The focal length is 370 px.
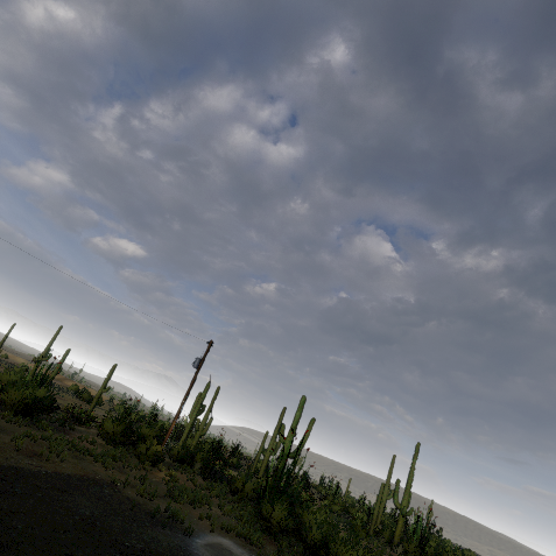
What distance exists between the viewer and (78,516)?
29.0 feet

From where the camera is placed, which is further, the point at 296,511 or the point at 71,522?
the point at 296,511

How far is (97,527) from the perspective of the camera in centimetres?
878

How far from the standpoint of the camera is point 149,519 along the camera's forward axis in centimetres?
1154

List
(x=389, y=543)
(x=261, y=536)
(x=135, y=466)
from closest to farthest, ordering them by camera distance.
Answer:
(x=261, y=536) → (x=135, y=466) → (x=389, y=543)

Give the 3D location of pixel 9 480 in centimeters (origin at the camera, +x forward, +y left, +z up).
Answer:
(927, 701, -536)

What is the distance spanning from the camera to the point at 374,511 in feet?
109

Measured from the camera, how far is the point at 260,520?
1727cm

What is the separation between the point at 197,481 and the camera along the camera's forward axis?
877 inches

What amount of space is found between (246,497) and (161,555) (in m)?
15.5

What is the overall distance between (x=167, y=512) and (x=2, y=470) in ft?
19.3

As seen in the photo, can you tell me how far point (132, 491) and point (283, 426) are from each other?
12695 mm

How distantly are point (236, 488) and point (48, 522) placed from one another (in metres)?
16.7

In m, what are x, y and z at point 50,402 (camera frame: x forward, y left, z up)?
(21.38, 13.53, -7.57)

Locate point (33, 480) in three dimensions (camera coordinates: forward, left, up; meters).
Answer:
(10.18, 7.01, -5.88)

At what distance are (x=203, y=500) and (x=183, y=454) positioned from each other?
7497 millimetres

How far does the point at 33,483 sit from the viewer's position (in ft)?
32.7

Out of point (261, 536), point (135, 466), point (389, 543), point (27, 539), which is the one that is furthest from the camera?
point (389, 543)

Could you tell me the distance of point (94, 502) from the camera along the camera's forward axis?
35.0 ft

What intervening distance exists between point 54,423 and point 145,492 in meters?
9.31

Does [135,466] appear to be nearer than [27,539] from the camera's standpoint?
No

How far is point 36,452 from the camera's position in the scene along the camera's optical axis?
13.4 meters

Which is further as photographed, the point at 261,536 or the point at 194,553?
the point at 261,536
